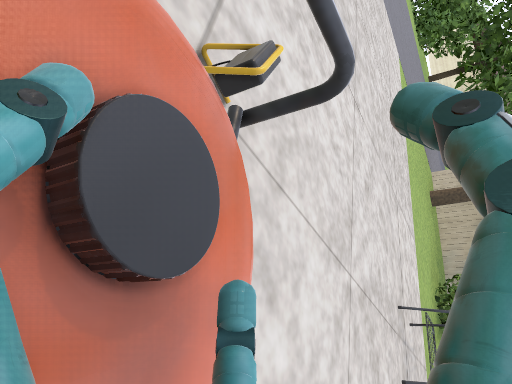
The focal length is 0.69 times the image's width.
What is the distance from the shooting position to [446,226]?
8.579 metres

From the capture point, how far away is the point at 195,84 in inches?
9.53

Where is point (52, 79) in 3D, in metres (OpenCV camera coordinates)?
(-0.058, -0.032, 0.102)

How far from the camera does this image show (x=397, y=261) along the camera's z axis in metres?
3.464

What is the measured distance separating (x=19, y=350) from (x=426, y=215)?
7337mm

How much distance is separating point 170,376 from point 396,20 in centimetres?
912.7

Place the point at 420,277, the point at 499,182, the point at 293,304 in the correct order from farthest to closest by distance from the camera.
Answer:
the point at 420,277 > the point at 293,304 > the point at 499,182

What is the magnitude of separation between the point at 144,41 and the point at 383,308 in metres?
2.852

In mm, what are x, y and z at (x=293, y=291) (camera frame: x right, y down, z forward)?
(152, 403, 1452)

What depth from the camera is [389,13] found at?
6749 millimetres

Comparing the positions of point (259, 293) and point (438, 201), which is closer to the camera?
point (259, 293)

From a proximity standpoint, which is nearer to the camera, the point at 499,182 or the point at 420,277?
the point at 499,182

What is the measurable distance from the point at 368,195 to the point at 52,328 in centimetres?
289.7

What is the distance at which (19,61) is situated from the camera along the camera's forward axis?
141 millimetres

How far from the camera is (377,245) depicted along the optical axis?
285.2cm

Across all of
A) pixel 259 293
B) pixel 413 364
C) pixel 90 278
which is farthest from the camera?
pixel 413 364

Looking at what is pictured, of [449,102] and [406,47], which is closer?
[449,102]

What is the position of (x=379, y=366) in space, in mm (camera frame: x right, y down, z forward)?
(809, 1143, 2347)

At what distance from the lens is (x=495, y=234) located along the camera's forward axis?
65 millimetres

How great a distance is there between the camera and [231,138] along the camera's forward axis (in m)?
0.271

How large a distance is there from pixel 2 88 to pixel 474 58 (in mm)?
21820

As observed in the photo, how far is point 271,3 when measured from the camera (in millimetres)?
1749

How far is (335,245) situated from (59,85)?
1.974 meters
